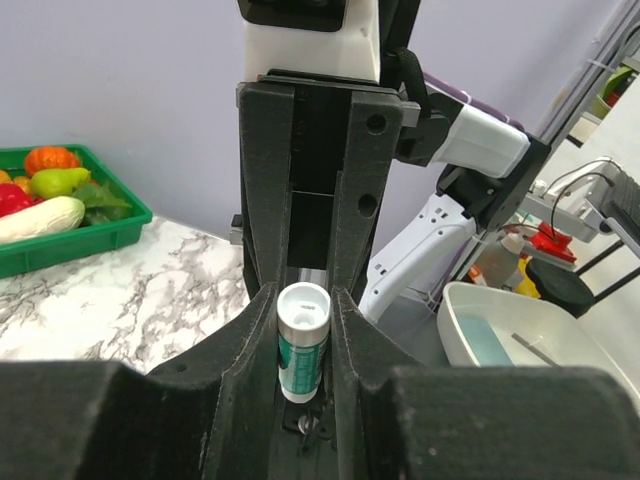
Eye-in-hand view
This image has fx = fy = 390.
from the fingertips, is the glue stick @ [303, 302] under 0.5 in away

Nope

